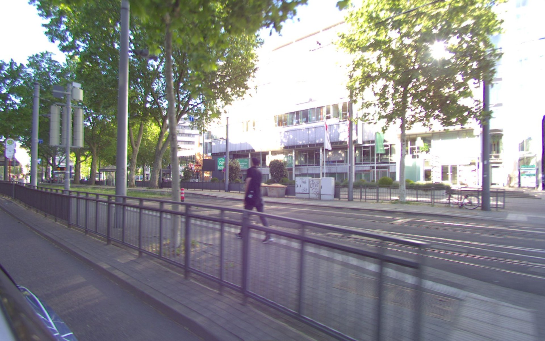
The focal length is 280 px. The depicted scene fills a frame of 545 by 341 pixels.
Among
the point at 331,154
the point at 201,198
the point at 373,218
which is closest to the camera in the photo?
the point at 373,218

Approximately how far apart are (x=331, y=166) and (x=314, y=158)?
13.5 feet

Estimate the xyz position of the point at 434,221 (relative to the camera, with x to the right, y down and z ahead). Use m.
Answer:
(5.83, 1.76, 9.95)

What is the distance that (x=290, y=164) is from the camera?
50.0m

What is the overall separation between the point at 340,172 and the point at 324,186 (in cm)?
2739

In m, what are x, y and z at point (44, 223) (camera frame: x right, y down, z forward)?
(-6.34, 1.49, 8.01)

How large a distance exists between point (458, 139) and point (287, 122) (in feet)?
83.6

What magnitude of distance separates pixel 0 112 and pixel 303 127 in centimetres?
3711

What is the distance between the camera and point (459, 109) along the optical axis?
14.2 meters

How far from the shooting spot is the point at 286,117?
164 feet

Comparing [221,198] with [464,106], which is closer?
[464,106]

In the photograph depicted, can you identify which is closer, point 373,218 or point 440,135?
point 373,218

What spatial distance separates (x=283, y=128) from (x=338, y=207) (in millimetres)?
37497

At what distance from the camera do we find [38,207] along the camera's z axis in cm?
997

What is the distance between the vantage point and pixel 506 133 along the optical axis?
34832 millimetres

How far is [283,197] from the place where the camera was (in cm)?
2059

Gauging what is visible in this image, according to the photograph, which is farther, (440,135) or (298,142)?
(298,142)

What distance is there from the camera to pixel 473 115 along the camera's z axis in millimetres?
12732

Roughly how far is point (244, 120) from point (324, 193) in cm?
4131

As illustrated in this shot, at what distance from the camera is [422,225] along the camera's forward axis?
30.1 ft

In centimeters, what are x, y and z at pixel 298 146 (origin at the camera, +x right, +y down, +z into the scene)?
(519, -375, 4806)

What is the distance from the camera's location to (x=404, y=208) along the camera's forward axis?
13.5 meters

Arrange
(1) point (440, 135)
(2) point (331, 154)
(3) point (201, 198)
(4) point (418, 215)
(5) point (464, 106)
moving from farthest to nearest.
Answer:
(2) point (331, 154), (1) point (440, 135), (3) point (201, 198), (5) point (464, 106), (4) point (418, 215)
